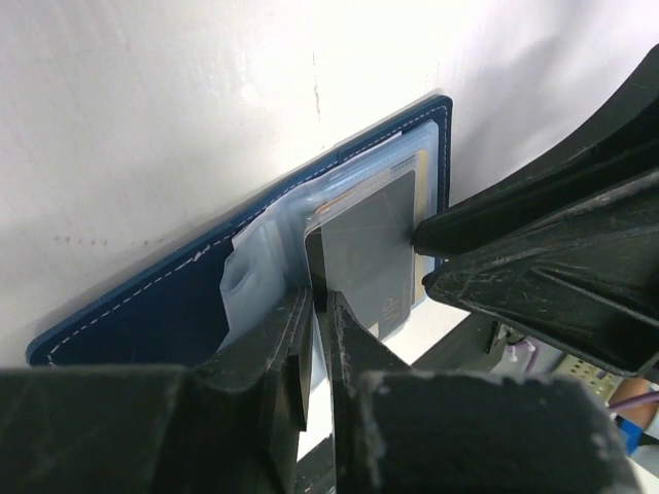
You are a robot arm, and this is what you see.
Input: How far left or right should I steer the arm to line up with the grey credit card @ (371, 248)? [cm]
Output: Right by 1.9 cm
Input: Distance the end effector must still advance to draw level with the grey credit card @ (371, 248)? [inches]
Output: 0.8 in
